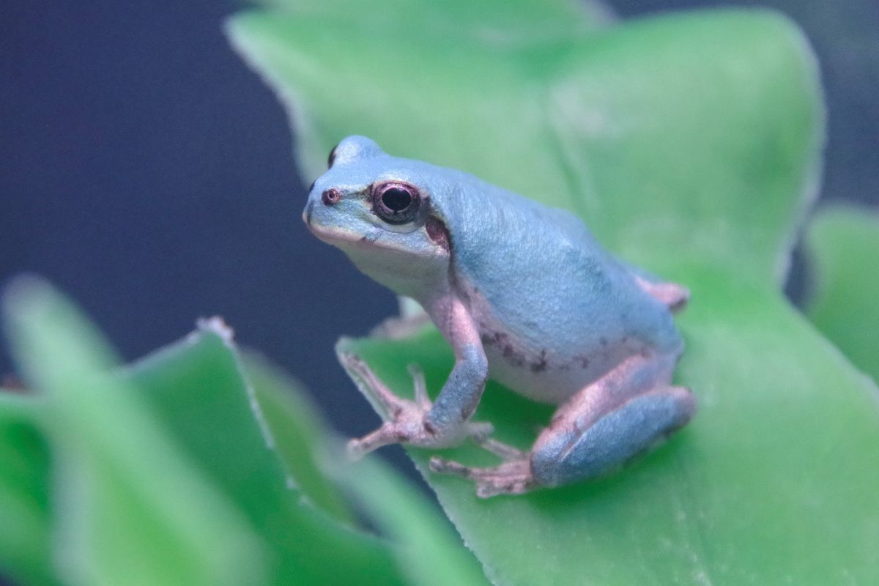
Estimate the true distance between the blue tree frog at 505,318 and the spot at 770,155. 3.3cm
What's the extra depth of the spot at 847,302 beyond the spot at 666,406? 2.1cm
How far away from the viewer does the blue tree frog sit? 8.1cm
